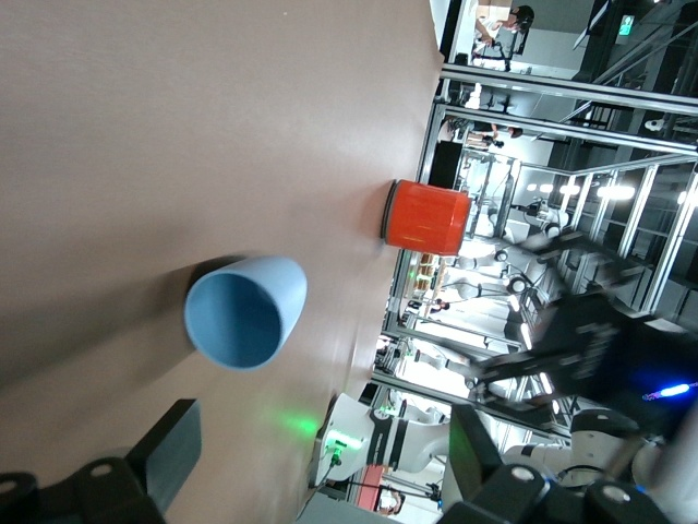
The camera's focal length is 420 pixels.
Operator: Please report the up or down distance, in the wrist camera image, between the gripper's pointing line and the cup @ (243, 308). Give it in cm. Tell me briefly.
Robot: Target offset 0.7 cm up.
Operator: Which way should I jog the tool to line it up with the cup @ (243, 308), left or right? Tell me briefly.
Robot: Should be left.
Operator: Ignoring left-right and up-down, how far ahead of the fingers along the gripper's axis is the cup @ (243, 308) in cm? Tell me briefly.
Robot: About 21.2 cm, forward only.
